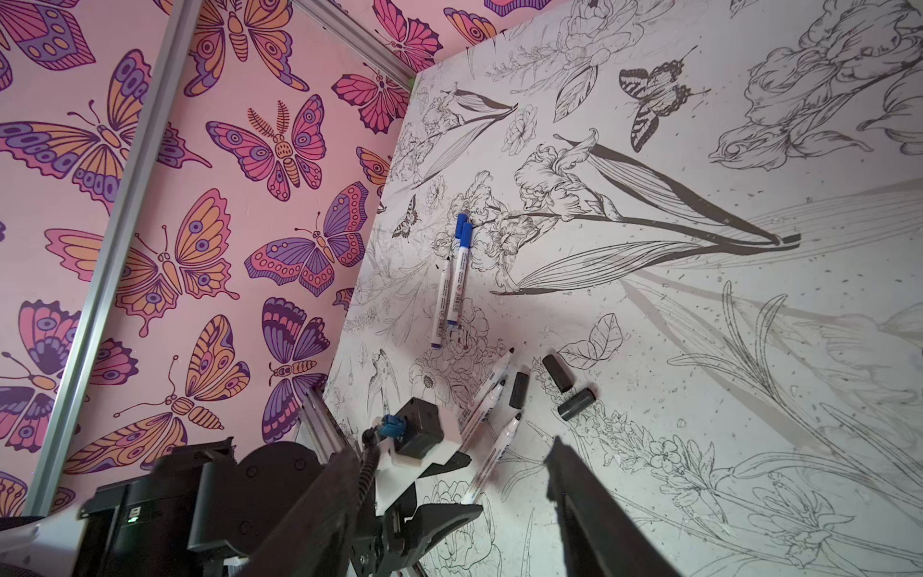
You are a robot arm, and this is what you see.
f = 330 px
If the photo is revealed on screen with an upward wipe, which of the blue cap at pixel column 466, row 227 or the black cap at pixel column 517, row 397 shows up first?
the black cap

If the screen darkens row by row starting at the bottom, which of the black cap at pixel column 517, row 397 or the blue cap at pixel column 466, row 227 goes dark first?
the black cap

